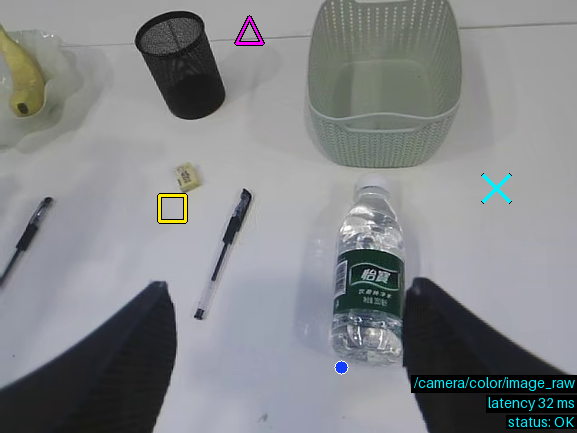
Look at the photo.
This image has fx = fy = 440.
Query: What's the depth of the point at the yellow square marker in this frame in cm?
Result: approximately 50.3 centimetres
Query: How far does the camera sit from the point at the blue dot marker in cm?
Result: approximately 38.6 centimetres
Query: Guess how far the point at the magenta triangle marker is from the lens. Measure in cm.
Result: approximately 65.6 centimetres
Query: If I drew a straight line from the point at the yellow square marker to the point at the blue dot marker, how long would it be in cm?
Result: approximately 25.3 centimetres
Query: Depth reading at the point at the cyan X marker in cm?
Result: approximately 45.9 centimetres
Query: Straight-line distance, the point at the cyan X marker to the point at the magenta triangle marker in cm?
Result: approximately 41.3 centimetres
